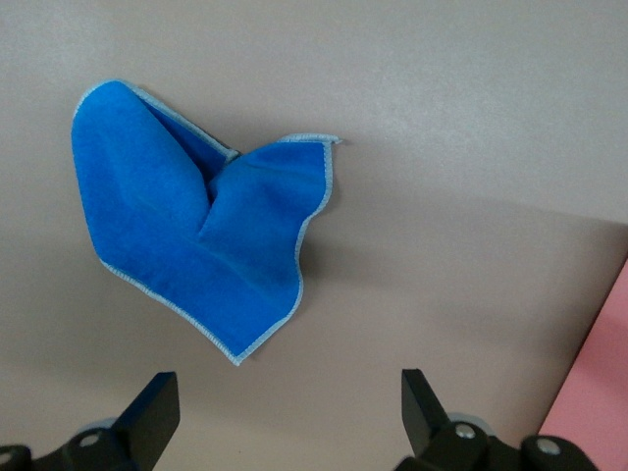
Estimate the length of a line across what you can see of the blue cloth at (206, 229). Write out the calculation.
Real size ≈ 17.8 cm
Opposite edges: (81, 198), (298, 253)
Size in the image = sqrt((298 - 81)^2 + (253 - 198)^2) = 224 px
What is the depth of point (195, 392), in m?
0.361
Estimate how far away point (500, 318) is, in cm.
31.2
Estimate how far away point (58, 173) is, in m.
0.313
